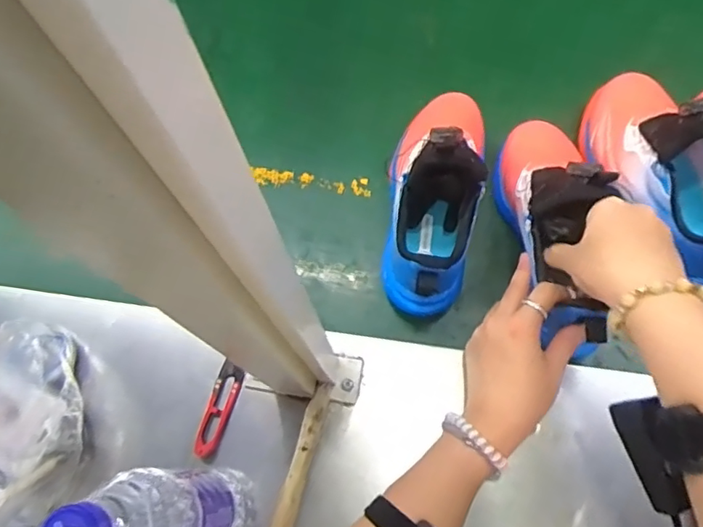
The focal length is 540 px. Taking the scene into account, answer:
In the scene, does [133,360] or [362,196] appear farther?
[362,196]

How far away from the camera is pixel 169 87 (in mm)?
123

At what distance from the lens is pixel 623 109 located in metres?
0.540

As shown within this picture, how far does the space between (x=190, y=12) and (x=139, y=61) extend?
61.6 cm

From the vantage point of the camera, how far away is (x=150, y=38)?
0.359 feet

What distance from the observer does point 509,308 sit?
0.443 metres

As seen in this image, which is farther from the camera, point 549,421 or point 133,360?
point 133,360

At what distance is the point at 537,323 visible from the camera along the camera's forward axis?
42.4cm

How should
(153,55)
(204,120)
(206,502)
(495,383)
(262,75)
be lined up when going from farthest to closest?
(262,75) > (495,383) > (206,502) > (204,120) > (153,55)

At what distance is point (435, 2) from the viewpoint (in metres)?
0.680

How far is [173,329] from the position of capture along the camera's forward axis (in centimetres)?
52.4

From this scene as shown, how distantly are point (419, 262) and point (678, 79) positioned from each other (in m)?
0.392

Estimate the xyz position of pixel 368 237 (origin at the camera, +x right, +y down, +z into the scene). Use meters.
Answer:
(0.017, -0.027, 0.564)

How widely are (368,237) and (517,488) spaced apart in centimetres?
26.9

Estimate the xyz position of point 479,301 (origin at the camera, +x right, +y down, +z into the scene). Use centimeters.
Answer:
(12.5, 3.7, 53.7)

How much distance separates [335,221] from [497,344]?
22.7 cm

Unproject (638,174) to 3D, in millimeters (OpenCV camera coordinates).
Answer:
(258, -80, 498)

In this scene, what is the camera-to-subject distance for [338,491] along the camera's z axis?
471mm

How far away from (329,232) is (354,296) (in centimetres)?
7.6

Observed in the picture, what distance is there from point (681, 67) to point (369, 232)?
0.395 m

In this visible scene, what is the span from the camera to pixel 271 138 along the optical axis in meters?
0.614

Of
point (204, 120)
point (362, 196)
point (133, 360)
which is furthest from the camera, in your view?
point (362, 196)
